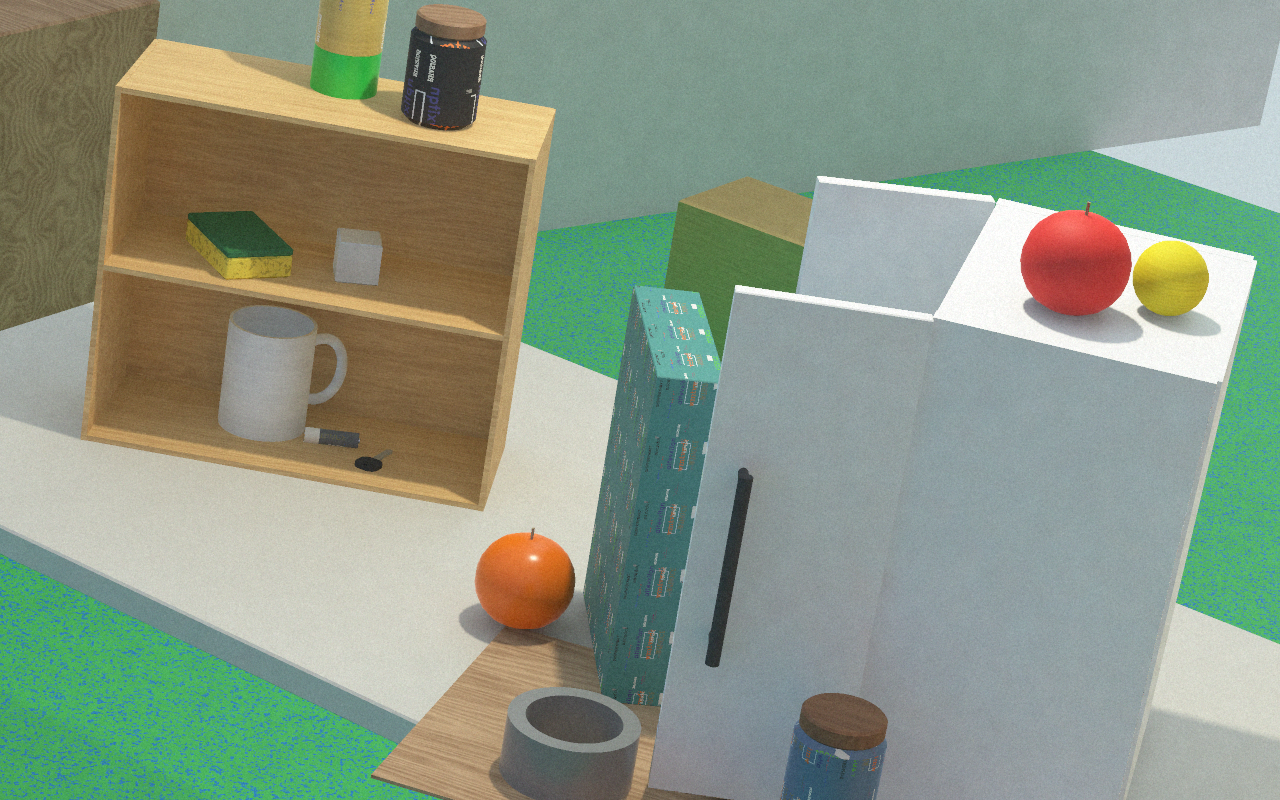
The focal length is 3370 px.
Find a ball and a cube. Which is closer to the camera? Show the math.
Ball: pixel (1170, 278), depth ≈ 249.6 cm
Cube: pixel (357, 256), depth ≈ 301.3 cm
Comparison: 249.6 < 301.3
Answer: ball
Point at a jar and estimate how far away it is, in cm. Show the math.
Position in the image: (444, 67)
Edge pixels: (407, 62), (482, 72)
Span in pixels = √((482 − 407)² + (72 − 62)²) = 76 px
Actual span ≈ 6.6 cm
Depth = focal length × actual span ÷ span in pixels = 3370 × 6.6 ÷ 76 = 292.7 cm
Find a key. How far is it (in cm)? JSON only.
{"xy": [372, 461], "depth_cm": 307.0}
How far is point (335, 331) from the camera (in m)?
3.140
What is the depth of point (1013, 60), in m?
7.151
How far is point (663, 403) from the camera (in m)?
2.618
